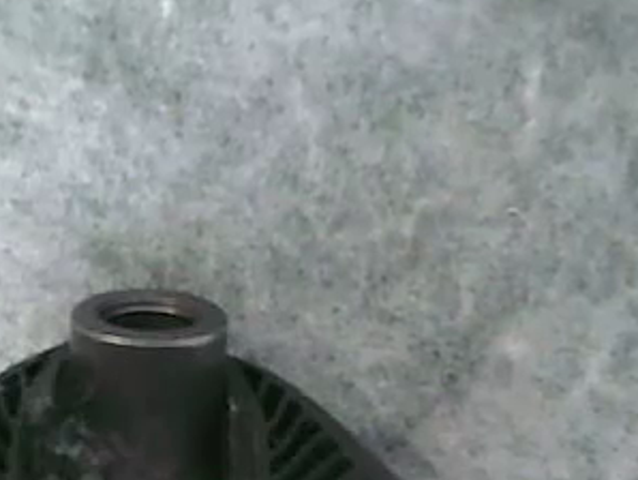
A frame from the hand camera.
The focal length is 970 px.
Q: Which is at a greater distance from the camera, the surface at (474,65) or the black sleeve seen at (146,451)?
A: The surface at (474,65)
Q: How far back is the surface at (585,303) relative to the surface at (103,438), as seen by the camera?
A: Roughly 0.032 meters
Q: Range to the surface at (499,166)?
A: Roughly 0.134 meters
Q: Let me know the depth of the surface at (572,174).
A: Roughly 0.137 meters
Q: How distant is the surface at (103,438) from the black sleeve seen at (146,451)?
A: Roughly 0.005 meters
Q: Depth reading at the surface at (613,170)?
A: Roughly 0.138 meters
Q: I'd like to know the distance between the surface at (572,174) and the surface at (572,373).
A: Roughly 0.028 meters
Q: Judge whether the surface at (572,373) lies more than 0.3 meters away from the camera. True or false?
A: False
